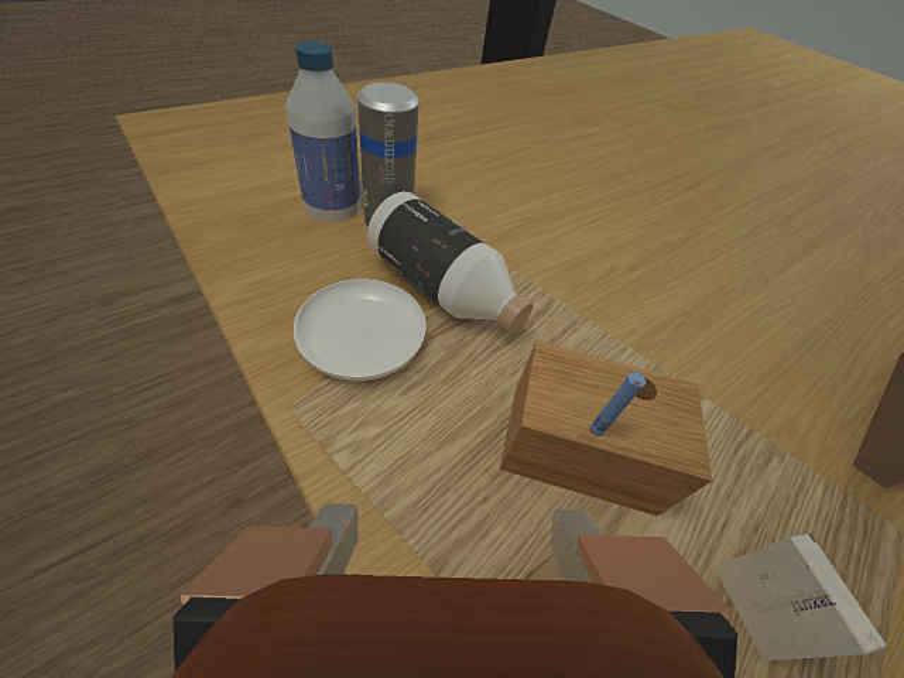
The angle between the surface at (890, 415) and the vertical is 0 degrees.
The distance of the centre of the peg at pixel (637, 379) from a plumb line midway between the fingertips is 12.5 centimetres.
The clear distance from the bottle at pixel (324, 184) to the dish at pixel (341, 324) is 11.2 centimetres.
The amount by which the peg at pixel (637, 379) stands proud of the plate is 5.4 centimetres.
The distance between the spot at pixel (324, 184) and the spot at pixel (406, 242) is 12.8 centimetres.
